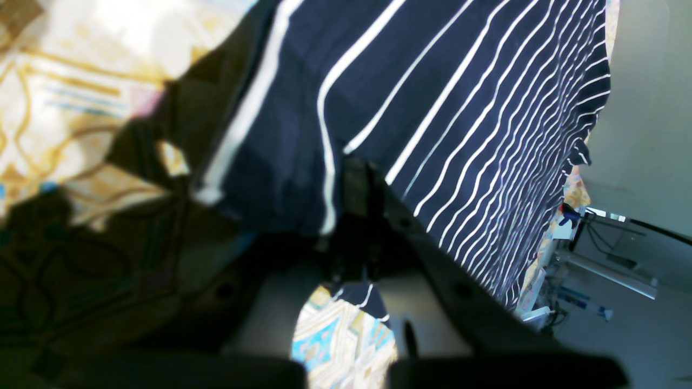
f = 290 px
- 3D dist point (202, 41) to point (184, 123): 21 millimeters
- depth reading for point (88, 29): 58 millimeters
- lens-to-point (90, 190) distance: 67 millimeters
- point (202, 41) depth (from camera): 72 millimeters
